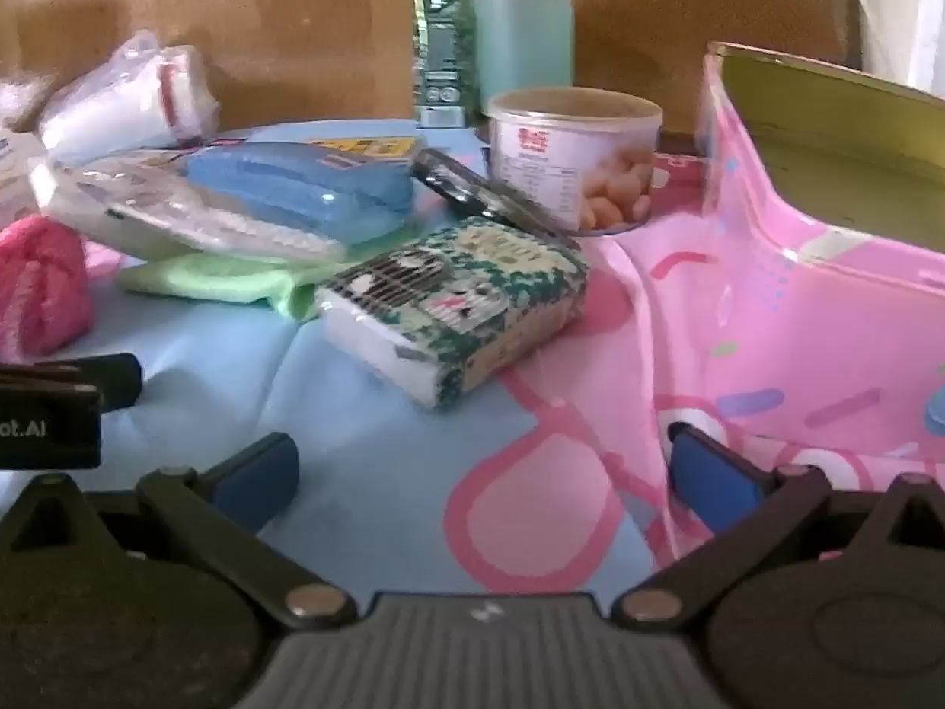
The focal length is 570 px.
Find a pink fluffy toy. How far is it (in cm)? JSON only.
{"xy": [25, 282], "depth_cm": 18.0}
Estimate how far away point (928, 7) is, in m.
0.40
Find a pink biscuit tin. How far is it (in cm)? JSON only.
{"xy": [914, 258], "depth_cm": 10.6}
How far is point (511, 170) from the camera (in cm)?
25.4
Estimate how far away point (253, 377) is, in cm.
18.7
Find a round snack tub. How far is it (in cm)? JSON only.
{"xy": [575, 151], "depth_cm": 23.5}
